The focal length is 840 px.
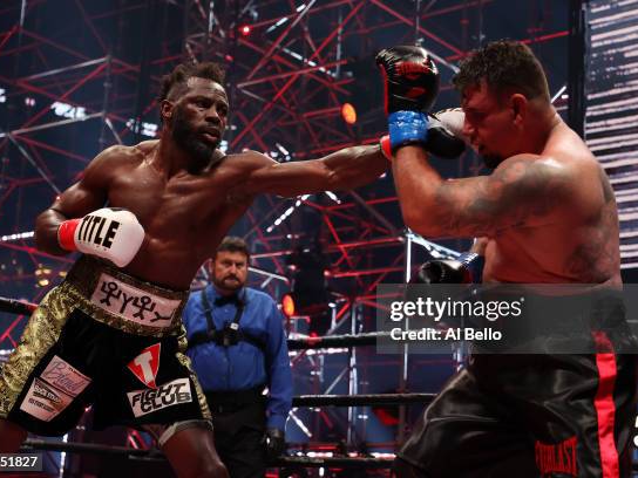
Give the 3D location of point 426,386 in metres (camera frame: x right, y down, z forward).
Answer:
(1.47, 2.02, 11.53)

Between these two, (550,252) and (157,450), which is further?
(157,450)

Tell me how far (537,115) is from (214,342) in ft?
6.95

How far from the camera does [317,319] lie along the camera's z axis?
8430 mm

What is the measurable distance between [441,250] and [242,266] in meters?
5.66

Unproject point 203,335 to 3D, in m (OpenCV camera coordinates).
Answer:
(-0.50, 0.42, 3.61)

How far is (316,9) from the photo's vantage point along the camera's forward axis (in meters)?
9.08

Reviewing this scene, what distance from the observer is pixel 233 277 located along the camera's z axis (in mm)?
3694

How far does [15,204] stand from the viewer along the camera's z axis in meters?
12.3

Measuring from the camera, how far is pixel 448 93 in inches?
425

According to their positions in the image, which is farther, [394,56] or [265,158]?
[265,158]

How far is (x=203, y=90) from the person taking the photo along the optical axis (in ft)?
9.04

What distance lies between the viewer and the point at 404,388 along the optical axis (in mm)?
7155

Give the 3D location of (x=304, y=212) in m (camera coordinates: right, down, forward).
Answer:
(-0.19, -0.34, 10.80)

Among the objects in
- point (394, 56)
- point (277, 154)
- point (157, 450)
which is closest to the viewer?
point (394, 56)

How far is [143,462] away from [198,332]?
1.93 ft

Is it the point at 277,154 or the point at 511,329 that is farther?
the point at 277,154

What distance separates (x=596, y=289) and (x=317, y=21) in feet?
33.3

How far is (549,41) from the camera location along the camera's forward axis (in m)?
9.84

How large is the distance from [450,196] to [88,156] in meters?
11.3

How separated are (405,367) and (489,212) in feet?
18.6

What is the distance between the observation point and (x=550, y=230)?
1717 millimetres

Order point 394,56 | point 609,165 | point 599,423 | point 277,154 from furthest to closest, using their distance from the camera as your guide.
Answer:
1. point 277,154
2. point 609,165
3. point 394,56
4. point 599,423
